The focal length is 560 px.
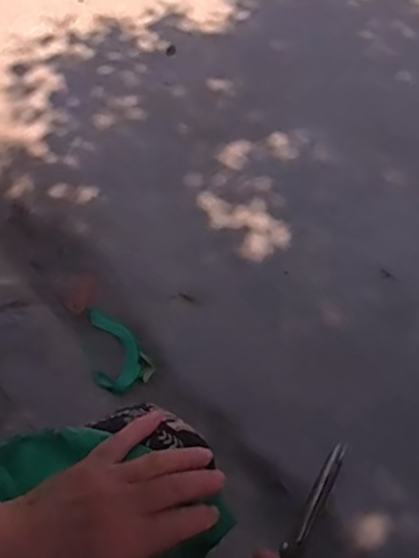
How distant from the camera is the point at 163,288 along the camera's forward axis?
116.8 cm

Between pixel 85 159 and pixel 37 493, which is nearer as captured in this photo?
pixel 37 493

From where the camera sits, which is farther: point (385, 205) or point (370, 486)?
point (385, 205)

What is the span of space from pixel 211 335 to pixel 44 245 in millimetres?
402

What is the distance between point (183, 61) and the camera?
149.3 centimetres

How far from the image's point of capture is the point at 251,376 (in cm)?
114.1

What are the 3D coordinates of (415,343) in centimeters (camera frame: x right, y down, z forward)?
(41.1, 12.8, 115.9)

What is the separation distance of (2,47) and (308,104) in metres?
0.834

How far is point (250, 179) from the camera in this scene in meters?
1.324

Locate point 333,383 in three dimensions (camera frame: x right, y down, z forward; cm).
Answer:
(24.1, 20.3, 112.6)

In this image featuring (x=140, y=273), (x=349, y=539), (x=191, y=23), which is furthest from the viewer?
(x=191, y=23)

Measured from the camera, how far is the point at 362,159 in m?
1.406

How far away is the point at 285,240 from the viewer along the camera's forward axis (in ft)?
4.124

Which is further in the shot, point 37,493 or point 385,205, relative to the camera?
point 385,205

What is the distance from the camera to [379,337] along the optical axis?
3.827 ft

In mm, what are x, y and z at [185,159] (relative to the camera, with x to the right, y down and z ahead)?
(-58, -286, 1323)

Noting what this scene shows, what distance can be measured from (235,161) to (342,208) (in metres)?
0.274

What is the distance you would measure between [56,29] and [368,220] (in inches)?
38.85

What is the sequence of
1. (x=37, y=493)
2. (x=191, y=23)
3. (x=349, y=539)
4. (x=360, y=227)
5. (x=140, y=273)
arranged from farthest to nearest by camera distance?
(x=191, y=23)
(x=360, y=227)
(x=140, y=273)
(x=349, y=539)
(x=37, y=493)

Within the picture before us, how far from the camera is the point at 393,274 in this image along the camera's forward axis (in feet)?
4.111

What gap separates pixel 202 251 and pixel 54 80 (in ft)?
2.068

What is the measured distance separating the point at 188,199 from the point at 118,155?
207 millimetres

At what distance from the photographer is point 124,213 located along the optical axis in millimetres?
1230
